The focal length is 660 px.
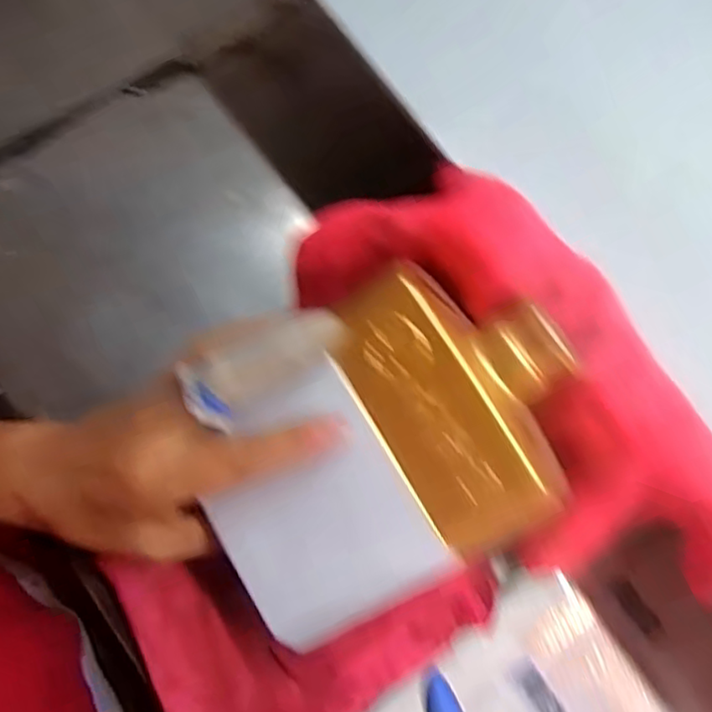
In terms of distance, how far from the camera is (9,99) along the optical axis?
44.9cm

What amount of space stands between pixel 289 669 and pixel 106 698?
0.364 ft

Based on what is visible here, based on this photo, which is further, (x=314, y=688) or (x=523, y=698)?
(x=523, y=698)

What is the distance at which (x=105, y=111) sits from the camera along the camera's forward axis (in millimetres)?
445

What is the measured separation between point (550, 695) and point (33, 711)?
26.2 centimetres

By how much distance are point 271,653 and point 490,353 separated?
0.18 metres

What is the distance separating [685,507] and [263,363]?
183 millimetres

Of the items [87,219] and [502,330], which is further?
[87,219]

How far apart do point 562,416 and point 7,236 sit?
0.36 metres

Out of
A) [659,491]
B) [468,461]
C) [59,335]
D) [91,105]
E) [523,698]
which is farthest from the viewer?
[91,105]

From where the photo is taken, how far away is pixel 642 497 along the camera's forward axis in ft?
0.90

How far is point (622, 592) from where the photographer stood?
0.38 meters

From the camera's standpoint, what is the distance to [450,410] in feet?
0.82

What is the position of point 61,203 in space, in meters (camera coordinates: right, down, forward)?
(-0.192, -0.099, 0.429)

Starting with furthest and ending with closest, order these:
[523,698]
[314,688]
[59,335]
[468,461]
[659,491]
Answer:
[59,335] > [523,698] > [314,688] > [659,491] > [468,461]

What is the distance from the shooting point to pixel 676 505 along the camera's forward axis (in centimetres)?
27.1

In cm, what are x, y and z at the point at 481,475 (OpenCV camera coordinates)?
(4.6, 4.4, 24.4)

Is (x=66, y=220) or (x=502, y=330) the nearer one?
(x=502, y=330)

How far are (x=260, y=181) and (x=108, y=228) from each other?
0.339 ft

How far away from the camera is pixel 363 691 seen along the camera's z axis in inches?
12.61

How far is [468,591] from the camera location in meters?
0.34

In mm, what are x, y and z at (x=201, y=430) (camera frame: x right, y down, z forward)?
(-62, 30, 263)

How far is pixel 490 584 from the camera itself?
353mm
